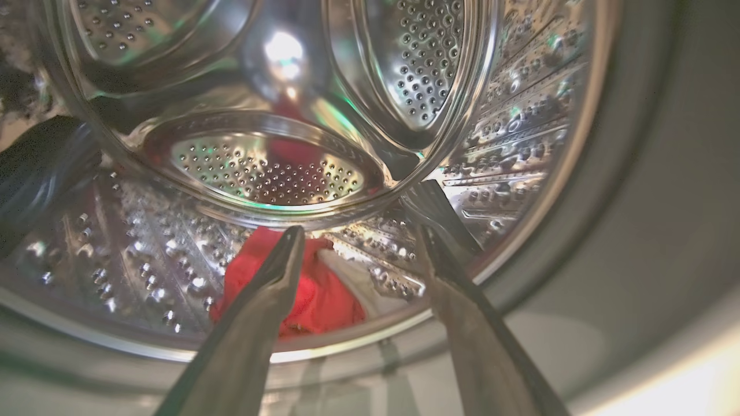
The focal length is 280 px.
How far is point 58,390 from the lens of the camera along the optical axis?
14.1 centimetres

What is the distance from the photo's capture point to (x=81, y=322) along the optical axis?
171 mm

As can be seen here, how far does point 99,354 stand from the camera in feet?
0.55
